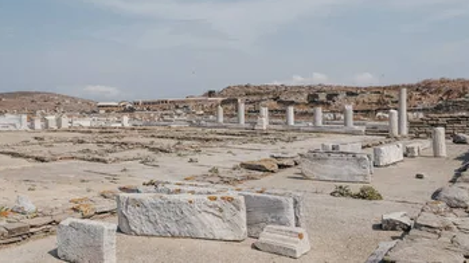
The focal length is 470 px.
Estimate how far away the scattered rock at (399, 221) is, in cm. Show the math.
Edge pixels: (380, 222), (413, 222)
Actual size ≈ 39.0 cm
Size in the image = 413 - 380 = 33 px
Depth = focal length · actual size / size in the image = 470 · 39.0 / 33 = 555.5 cm
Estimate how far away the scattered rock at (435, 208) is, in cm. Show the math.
Edge pixels: (423, 205), (449, 209)
Actual size ≈ 30.0 cm
Size in the image = √((449 - 423)² + (209 - 205)²) = 26 px
Depth = focal length · actual size / size in the image = 470 · 30.0 / 26 = 542.3 cm
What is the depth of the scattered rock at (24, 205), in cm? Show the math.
Edge pixels: (11, 207), (37, 207)
Actual size ≈ 34.2 cm
Size in the image = 37 - 11 = 26 px
Depth = focal length · actual size / size in the image = 470 · 34.2 / 26 = 618.2 cm
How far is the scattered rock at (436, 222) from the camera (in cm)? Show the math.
Edge pixels: (415, 219), (452, 224)
Actual size ≈ 37.8 cm
Size in the image = √((452 - 415)² + (224 - 219)²) = 37 px
Depth = focal length · actual size / size in the image = 470 · 37.8 / 37 = 480.2 cm
